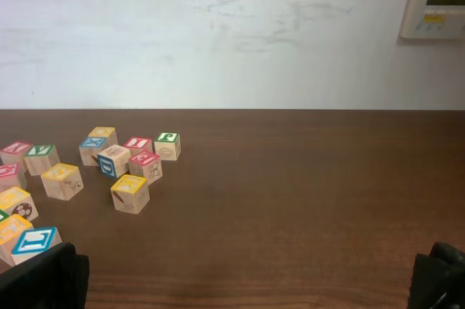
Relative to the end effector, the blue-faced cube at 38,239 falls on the left.
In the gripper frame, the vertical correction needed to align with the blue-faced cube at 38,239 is 0.123 m down.
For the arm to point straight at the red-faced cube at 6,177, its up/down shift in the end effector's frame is 0.113 m down.
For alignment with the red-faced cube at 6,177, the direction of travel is left.
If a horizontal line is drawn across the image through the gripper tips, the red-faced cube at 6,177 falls above it.
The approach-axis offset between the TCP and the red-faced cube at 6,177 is 0.244 m.
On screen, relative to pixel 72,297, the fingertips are higher.
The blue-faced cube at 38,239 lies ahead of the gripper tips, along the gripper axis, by 0.150 m.
